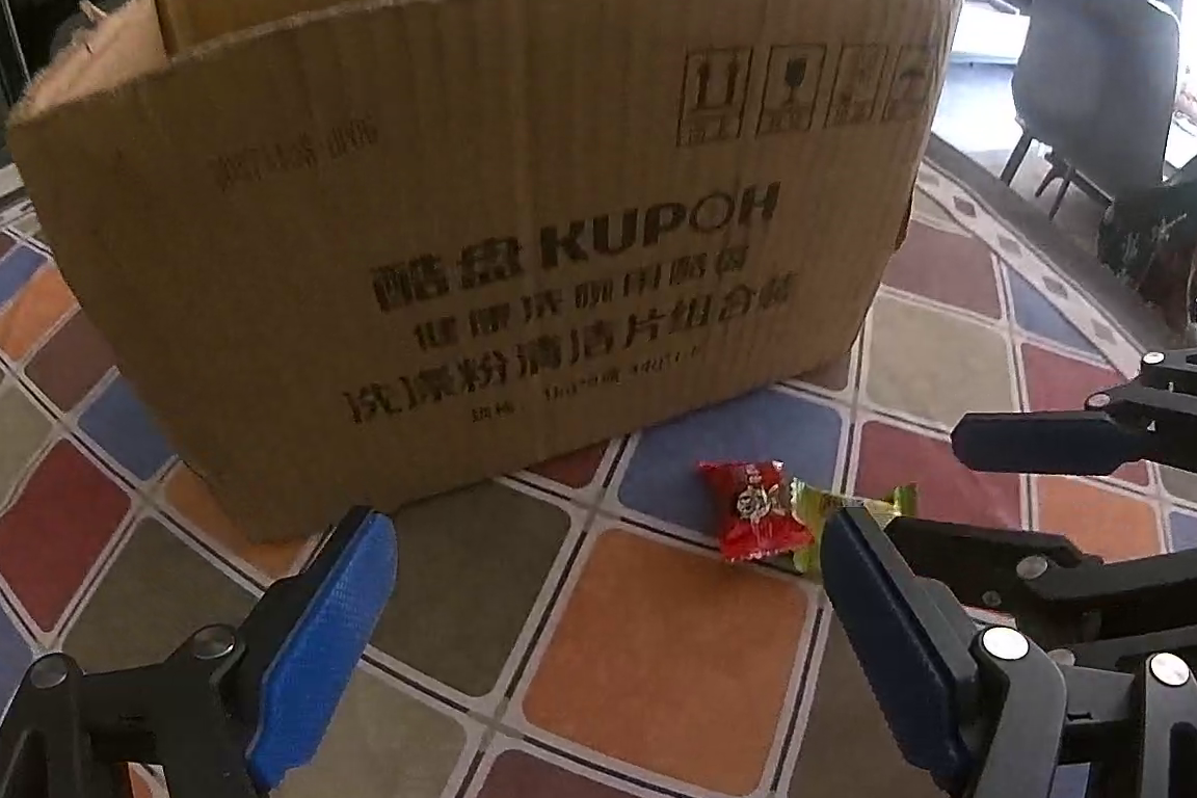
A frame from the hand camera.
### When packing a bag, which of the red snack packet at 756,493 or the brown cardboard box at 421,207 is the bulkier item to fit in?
the brown cardboard box

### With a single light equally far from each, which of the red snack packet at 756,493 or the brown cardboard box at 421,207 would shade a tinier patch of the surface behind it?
the red snack packet

